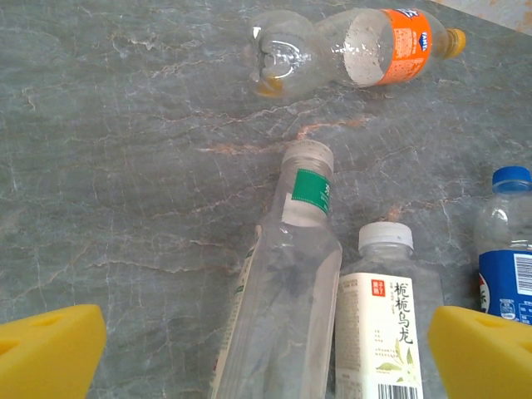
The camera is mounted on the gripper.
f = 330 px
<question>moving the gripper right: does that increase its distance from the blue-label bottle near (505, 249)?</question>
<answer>no</answer>
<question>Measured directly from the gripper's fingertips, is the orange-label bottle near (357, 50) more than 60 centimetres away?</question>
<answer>no</answer>
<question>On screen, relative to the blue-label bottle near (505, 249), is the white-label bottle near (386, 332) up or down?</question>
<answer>down</answer>
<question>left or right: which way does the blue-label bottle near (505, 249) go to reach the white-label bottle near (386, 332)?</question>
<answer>left</answer>
